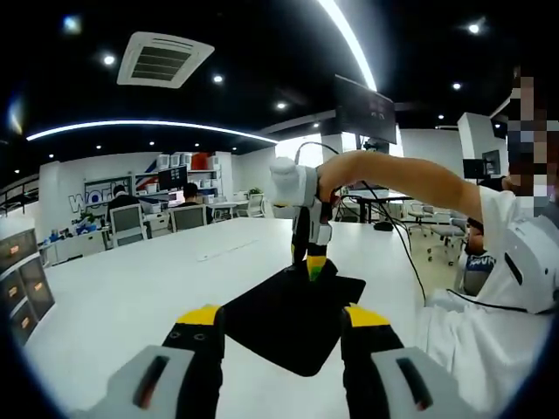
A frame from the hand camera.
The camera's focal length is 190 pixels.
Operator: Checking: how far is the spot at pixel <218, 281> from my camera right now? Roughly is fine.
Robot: around 41 cm
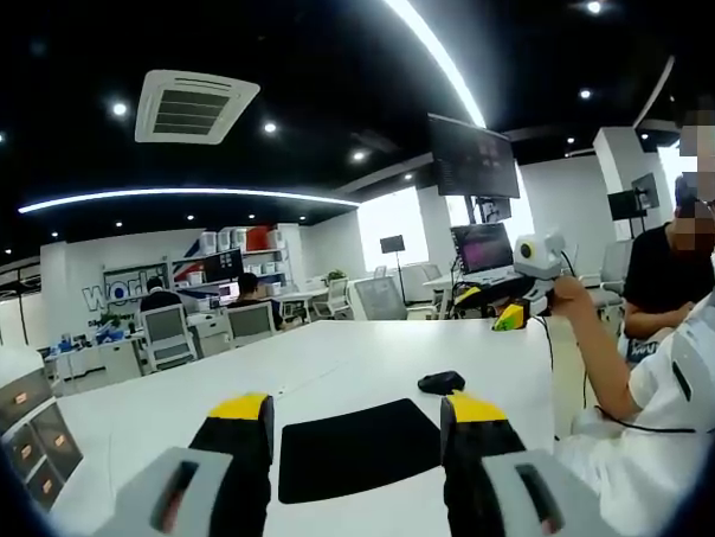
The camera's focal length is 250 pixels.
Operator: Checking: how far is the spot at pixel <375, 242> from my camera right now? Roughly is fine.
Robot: around 593 cm
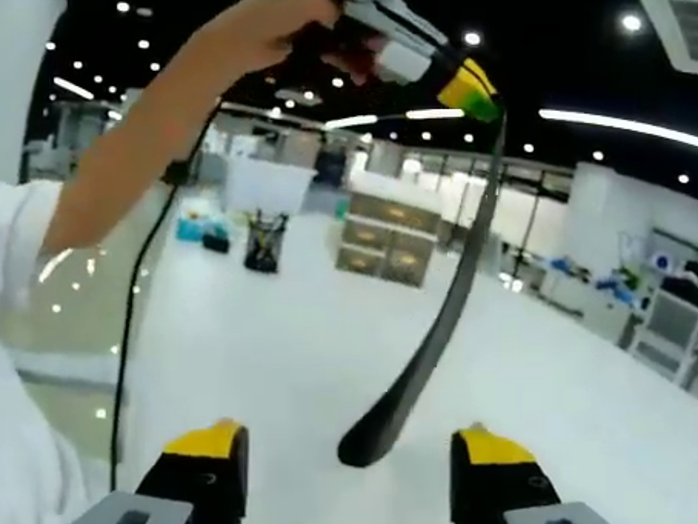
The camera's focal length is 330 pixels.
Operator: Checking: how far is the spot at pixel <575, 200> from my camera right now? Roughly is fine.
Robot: around 425 cm
